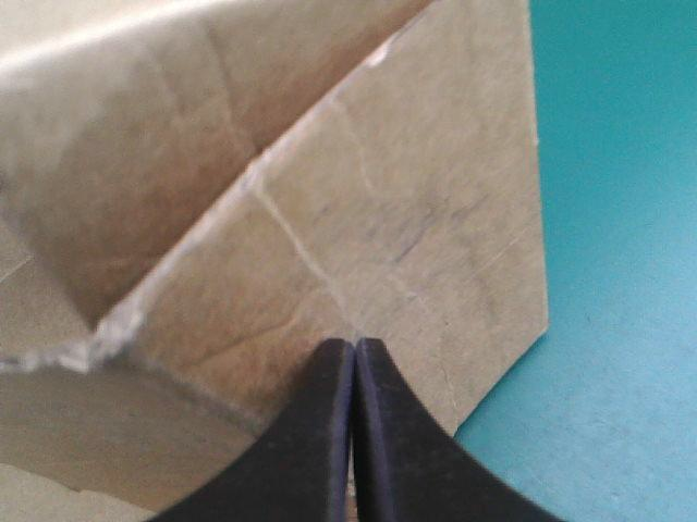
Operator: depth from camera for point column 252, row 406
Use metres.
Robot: From where the picture was taken, point column 252, row 406 is about 0.107 metres away.
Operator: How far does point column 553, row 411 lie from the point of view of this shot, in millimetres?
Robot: The distance between the lens and point column 553, row 411 is 230 millimetres.
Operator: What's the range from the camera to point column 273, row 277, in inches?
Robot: The camera is separated from point column 273, row 277 by 3.9 inches.
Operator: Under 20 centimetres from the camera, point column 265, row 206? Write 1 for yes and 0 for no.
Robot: 1
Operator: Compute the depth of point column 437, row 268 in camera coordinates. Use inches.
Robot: Measured from the camera, point column 437, row 268 is 5.8 inches away.
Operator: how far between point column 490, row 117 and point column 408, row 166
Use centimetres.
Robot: The vector from point column 490, row 117 to point column 408, row 166 has a length of 2.9 centimetres.
